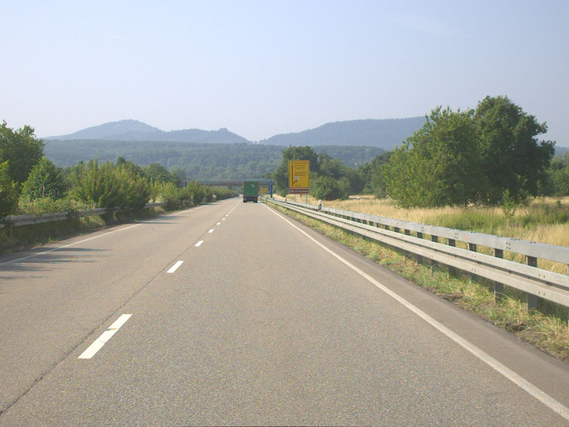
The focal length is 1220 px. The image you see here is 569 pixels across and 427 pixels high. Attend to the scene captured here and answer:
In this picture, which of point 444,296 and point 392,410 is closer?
point 392,410

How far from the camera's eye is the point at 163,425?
796cm

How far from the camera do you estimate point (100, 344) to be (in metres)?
12.1

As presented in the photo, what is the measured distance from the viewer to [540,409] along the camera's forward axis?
8849 mm

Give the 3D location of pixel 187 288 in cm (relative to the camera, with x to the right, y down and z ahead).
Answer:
(-151, 117, 1899)

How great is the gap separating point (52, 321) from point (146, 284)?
5807 mm

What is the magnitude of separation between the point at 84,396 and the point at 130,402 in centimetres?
49

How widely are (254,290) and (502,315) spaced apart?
4.67 m

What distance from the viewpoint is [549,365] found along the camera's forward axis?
11008mm

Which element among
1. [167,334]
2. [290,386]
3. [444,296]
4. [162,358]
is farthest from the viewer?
[444,296]

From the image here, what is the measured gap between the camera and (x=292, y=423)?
8101 mm

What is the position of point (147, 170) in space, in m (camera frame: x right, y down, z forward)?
(-8.59, -2.68, 76.23)

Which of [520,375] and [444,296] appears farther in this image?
[444,296]

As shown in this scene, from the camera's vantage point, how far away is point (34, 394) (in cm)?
909

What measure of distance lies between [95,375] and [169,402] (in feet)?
4.44

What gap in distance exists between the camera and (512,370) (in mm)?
10745

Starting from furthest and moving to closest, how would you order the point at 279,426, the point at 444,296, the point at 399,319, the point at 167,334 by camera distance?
the point at 444,296 → the point at 399,319 → the point at 167,334 → the point at 279,426

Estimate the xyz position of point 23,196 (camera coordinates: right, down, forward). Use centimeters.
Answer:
(-694, -43, 3224)

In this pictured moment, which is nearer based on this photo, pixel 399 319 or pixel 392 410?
pixel 392 410

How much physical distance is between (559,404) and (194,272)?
14539 millimetres

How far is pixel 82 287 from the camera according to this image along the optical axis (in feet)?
61.5

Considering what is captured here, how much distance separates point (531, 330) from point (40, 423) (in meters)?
8.08

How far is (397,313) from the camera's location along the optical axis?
1554 cm
